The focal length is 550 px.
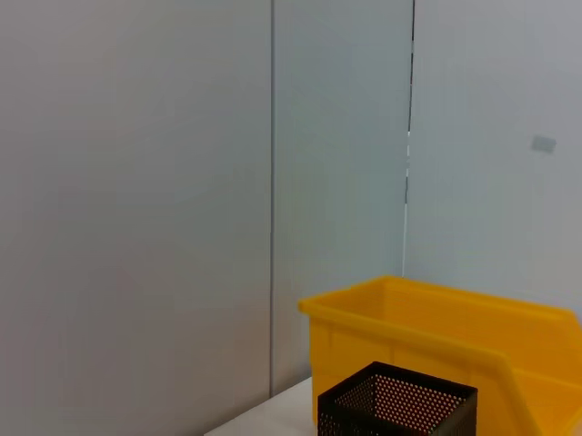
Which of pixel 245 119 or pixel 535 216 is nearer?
pixel 245 119

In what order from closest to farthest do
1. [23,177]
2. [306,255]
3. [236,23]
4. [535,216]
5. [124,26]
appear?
[23,177], [124,26], [236,23], [306,255], [535,216]

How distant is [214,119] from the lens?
478 mm

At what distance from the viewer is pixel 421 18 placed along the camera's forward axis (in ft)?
2.812

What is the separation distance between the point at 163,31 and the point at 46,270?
196 millimetres

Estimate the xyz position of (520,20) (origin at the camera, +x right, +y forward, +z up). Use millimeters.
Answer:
(331, 785, 281)

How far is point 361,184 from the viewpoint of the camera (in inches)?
29.64

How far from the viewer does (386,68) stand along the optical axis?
0.793 meters

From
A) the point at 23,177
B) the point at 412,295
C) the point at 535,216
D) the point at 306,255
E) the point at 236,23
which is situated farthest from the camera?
the point at 535,216

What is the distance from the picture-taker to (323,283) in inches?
26.55

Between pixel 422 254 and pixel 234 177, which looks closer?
pixel 234 177

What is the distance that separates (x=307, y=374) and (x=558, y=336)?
28.5 cm

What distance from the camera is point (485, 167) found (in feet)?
2.735

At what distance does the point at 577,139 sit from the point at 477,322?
0.394 metres

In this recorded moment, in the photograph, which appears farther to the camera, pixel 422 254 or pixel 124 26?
pixel 422 254

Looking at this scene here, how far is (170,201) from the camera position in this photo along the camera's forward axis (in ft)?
1.458

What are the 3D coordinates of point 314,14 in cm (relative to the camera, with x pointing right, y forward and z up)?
(3.2, 60.3, 22.4)

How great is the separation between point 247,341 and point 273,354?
2.04 inches

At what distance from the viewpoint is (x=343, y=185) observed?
0.701m

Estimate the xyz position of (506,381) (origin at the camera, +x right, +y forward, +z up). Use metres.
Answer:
(0.145, 0.366, -0.105)

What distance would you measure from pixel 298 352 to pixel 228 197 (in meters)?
0.227

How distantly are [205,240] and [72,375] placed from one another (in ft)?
0.505

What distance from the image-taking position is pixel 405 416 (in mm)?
371
